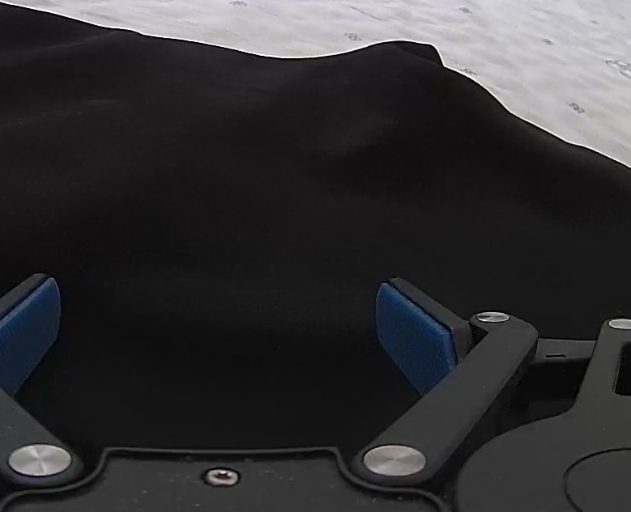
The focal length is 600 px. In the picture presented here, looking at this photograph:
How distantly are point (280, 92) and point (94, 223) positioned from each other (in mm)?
121

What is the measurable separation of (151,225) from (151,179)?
0.067ft

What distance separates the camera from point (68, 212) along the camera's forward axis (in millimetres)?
172

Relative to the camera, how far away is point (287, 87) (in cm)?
26.8

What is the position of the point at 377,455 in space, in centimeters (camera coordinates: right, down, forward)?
(0.8, 2.4, 6.8)

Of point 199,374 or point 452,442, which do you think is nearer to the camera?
point 452,442

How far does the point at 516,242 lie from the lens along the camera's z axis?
247 millimetres

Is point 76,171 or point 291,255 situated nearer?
point 76,171

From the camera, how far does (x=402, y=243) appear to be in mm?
230

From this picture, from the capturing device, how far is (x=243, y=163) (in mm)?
227

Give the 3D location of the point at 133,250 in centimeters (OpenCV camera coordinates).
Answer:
(-5.5, -0.1, 17.8)

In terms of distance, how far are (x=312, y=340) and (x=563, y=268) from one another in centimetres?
12.1

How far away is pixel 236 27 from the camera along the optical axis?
36.8 cm

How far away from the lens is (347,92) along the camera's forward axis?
0.28 metres

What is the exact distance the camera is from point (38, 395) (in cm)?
14.4

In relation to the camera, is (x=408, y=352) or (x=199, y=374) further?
(x=199, y=374)

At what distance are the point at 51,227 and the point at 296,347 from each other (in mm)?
80

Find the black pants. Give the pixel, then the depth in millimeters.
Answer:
(95, 148), 199 millimeters
